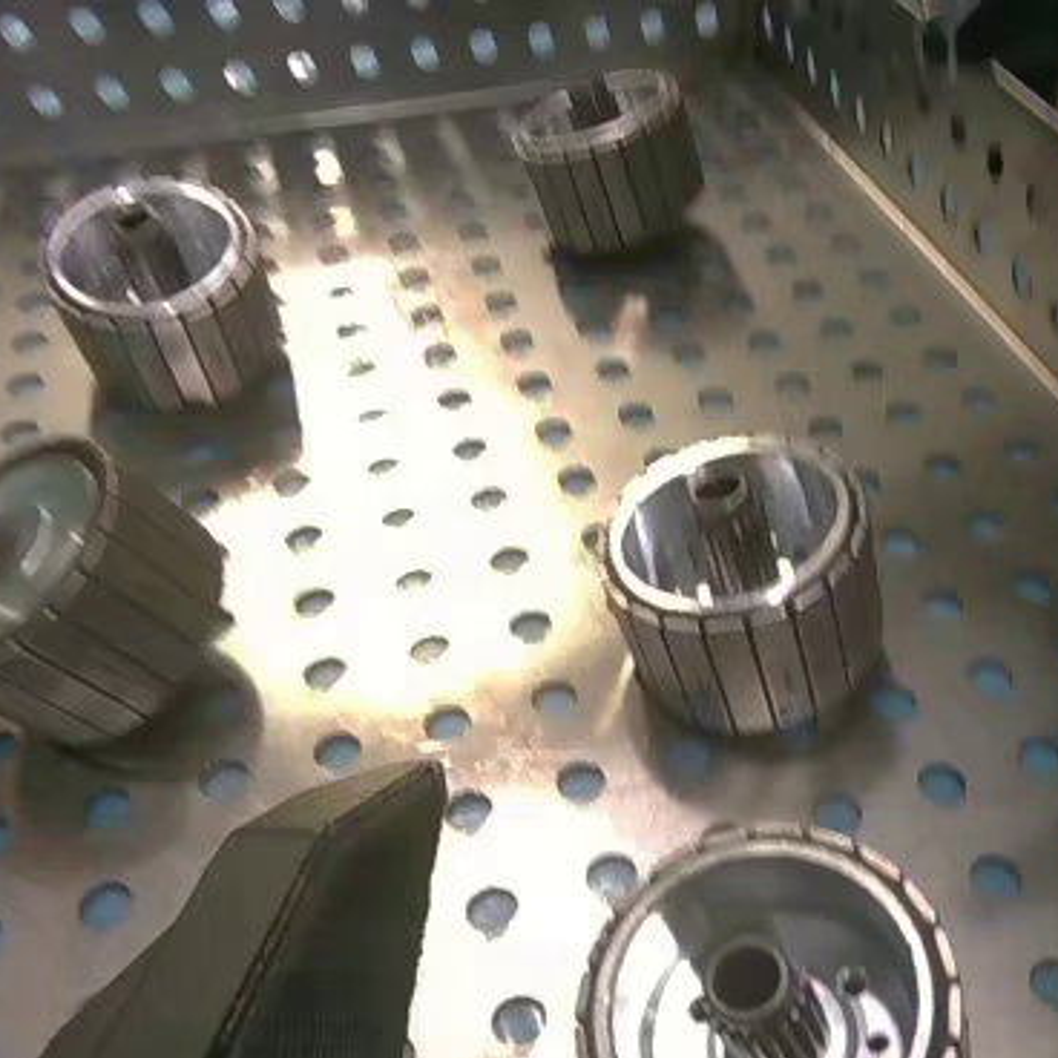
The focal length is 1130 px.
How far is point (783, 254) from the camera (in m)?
0.25
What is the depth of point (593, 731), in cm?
16.6
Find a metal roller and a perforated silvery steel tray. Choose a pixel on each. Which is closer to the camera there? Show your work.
Metal roller: pixel (743, 576), depth ≈ 15.8 cm
Perforated silvery steel tray: pixel (403, 504), depth ≈ 20.3 cm
Depths: 15.8 < 20.3
Answer: metal roller
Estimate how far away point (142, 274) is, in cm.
22.1
